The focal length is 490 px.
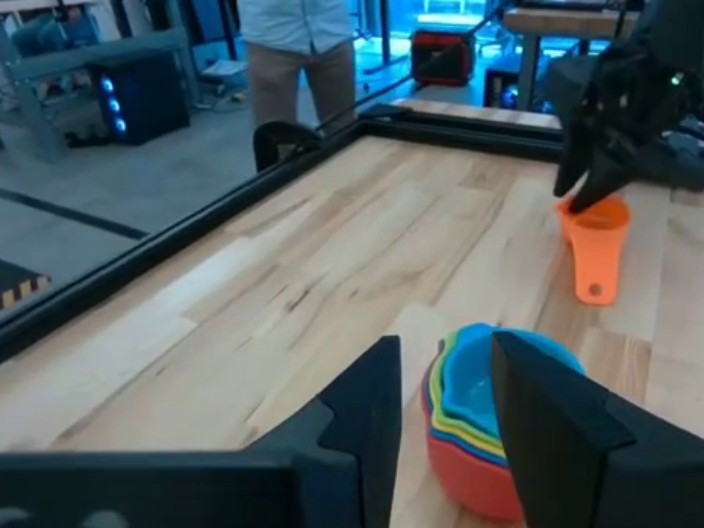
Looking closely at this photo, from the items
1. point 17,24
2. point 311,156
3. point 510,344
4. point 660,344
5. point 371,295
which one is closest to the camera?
point 510,344

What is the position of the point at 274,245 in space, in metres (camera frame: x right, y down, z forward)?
(-0.072, -0.017, 0.477)

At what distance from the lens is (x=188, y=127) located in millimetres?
3814

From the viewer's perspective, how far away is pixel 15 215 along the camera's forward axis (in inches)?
107.46

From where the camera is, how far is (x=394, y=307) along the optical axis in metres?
0.384

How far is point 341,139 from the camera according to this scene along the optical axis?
67.9 centimetres

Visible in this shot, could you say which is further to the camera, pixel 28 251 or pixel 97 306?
pixel 28 251

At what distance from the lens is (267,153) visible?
2.207 feet

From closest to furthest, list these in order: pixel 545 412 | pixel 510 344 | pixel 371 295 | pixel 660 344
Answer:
pixel 545 412, pixel 510 344, pixel 660 344, pixel 371 295

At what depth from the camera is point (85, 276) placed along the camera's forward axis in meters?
0.423

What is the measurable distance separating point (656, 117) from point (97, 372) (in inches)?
17.09

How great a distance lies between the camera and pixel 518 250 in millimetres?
437

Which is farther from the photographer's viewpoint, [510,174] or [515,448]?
[510,174]

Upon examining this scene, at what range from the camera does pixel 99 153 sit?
344.8 centimetres

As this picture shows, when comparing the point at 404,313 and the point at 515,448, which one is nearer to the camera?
the point at 515,448

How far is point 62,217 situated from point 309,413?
3002mm

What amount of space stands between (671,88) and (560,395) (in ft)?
1.118

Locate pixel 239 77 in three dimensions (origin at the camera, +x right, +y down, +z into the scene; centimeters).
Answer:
(-99.1, -166.5, 450.5)

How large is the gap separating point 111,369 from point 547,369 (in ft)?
1.120

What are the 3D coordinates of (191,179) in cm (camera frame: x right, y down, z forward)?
(-92.7, -49.3, 296.1)

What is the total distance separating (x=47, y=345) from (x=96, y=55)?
3574 millimetres

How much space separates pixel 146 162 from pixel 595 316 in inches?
131.06

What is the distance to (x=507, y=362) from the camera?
0.286 feet
